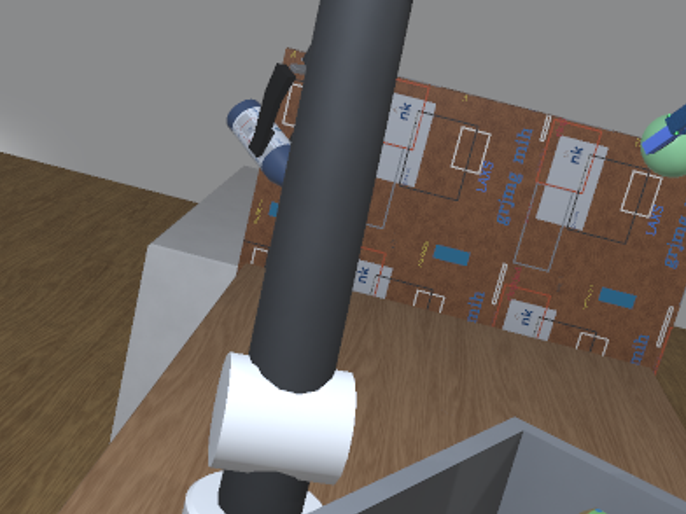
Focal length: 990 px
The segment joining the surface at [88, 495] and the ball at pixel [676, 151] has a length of 61.1 cm.
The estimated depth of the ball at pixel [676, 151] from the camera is 92.8 cm.
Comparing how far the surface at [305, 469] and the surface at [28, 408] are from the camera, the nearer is the surface at [305, 469].
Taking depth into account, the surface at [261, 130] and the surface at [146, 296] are 68.8 cm apart.
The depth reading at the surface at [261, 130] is 115.9 cm.
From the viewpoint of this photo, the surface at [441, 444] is 107.9 cm away.
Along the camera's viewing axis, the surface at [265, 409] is 74.0 cm out.
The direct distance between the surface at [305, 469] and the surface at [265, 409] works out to 5.8 cm.
